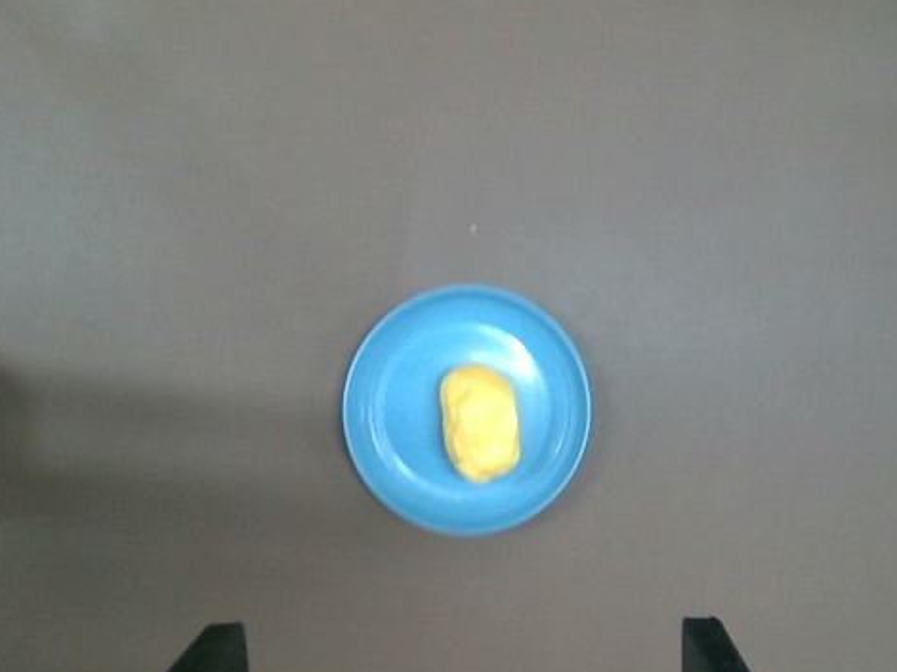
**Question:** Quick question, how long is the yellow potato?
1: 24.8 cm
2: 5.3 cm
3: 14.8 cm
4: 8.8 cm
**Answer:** 4

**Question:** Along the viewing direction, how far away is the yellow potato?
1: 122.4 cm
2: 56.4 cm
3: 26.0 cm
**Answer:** 2

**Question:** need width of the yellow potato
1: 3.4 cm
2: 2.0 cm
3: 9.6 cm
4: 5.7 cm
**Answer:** 4

